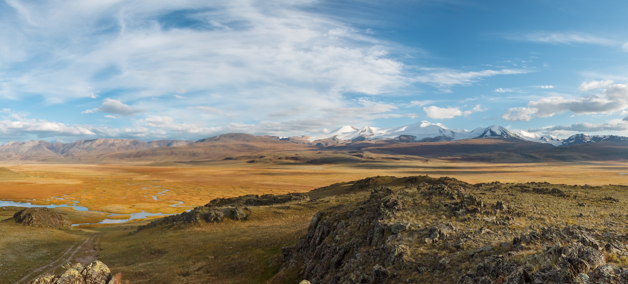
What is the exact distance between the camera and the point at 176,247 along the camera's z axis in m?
46.3

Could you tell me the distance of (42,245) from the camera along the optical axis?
44.8 metres

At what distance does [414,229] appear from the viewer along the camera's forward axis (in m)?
28.3

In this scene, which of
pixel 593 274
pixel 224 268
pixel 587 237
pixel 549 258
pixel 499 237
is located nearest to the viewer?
pixel 593 274

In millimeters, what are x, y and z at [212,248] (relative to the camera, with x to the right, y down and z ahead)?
(-14700, 15297, 44834)

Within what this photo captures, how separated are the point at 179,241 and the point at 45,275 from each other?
3952 centimetres

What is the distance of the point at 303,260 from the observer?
3444cm

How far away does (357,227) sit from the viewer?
33.9 metres

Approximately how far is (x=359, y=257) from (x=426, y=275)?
6.32 m

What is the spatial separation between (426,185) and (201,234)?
35.7 meters

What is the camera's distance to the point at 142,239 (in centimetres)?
5304

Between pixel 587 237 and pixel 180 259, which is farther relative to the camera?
pixel 180 259

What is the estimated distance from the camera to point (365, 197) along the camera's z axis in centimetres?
6025

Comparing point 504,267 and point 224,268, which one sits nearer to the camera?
point 504,267

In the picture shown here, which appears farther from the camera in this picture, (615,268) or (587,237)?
(587,237)

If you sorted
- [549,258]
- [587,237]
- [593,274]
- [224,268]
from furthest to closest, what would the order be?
[224,268] > [587,237] > [549,258] > [593,274]

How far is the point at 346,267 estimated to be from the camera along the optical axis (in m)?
26.1

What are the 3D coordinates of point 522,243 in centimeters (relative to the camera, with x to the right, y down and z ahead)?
(1205, 612, 2124)

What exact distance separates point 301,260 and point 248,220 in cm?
2856

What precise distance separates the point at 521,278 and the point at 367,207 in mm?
21573

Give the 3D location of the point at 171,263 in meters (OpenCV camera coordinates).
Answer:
(-18.47, 15.81, 39.52)

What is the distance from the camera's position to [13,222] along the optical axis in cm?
5647

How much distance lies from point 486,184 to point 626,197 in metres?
31.1
